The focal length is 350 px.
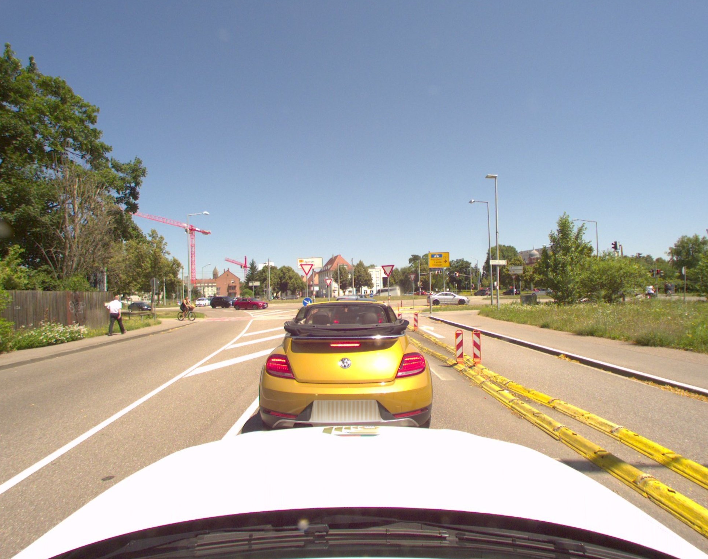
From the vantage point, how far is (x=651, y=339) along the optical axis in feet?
28.0

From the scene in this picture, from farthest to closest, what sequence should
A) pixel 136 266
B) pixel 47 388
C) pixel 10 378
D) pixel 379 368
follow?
pixel 136 266 → pixel 10 378 → pixel 47 388 → pixel 379 368

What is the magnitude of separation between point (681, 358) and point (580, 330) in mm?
3973

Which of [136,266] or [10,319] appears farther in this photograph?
[136,266]

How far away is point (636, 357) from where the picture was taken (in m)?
7.34

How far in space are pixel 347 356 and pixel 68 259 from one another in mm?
18638

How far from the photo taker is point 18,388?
6.48m

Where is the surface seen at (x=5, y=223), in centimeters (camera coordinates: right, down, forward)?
(-1741, -272, 1740)

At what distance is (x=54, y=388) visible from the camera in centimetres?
637

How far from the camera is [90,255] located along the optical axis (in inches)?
686

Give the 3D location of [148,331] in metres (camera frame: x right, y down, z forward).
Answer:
(-10.44, 2.61, 17.63)

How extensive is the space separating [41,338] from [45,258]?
855 cm

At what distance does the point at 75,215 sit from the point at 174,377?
14.8 meters

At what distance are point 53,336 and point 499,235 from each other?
2170cm

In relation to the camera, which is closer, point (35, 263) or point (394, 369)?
point (394, 369)

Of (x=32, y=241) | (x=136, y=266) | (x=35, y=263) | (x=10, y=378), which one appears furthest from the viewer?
(x=136, y=266)

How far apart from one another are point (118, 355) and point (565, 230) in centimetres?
2543

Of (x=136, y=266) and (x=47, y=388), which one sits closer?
(x=47, y=388)

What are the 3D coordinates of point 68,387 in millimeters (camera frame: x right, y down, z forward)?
(-5240, 1970, 6323)

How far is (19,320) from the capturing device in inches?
489

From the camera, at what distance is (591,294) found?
23830mm

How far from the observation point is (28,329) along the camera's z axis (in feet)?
41.8

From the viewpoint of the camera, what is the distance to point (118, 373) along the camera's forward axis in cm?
752
